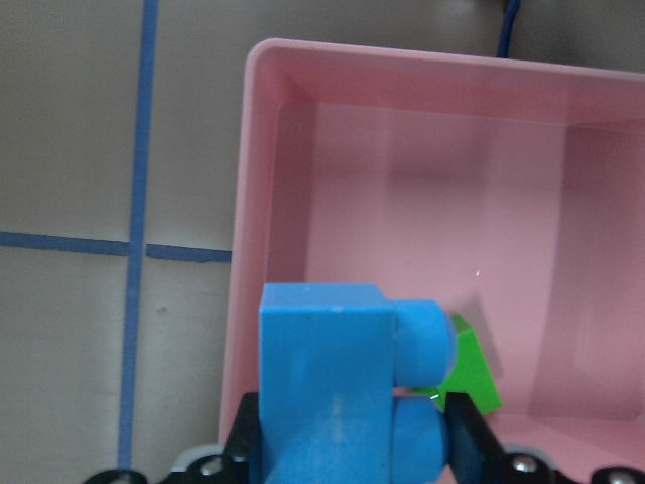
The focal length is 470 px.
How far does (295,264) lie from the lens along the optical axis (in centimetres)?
34.2

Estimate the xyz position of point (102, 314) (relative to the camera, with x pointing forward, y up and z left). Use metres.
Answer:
(0.343, -0.052, 0.164)

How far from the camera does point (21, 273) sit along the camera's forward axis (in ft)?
1.106

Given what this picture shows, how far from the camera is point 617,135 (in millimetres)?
342

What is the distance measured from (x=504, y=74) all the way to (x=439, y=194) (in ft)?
0.368

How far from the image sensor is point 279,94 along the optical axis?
1.012 feet

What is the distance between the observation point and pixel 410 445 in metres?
0.136

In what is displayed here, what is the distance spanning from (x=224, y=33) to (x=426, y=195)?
0.598ft

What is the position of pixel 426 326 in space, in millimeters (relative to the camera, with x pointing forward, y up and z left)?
(136, -24, -30)

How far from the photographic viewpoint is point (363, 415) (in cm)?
13.1

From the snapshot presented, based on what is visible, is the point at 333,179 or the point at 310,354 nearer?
the point at 310,354

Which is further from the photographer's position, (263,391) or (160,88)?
(160,88)

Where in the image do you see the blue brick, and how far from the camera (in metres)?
(334, 383), 0.130 metres

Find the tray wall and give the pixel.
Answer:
[272,203]

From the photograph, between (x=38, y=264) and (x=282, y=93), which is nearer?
(x=282, y=93)

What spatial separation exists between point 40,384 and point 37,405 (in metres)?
0.017

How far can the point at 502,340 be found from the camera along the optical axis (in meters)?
0.355

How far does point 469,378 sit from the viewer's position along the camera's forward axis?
1.052 feet

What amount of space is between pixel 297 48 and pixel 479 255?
0.204 m
